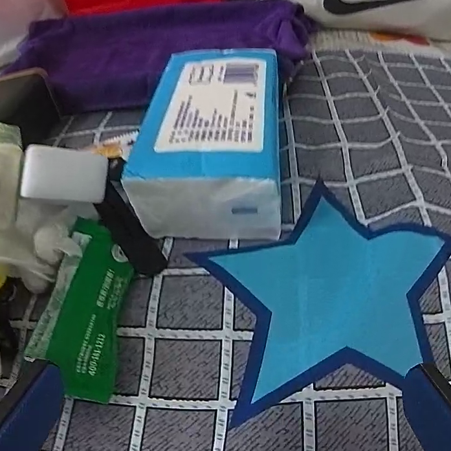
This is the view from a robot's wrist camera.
Starting at the middle of the photo, does the path to the blue star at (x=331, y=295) head towards or away from the left border?
(1) away from
(2) towards
-> (1) away from
Which side of the green packet at (x=76, y=330), left or right from the camera's view, can a gripper come in from sideways with no risk of bumping the blue star?
(1) left
(2) right
-> (1) left
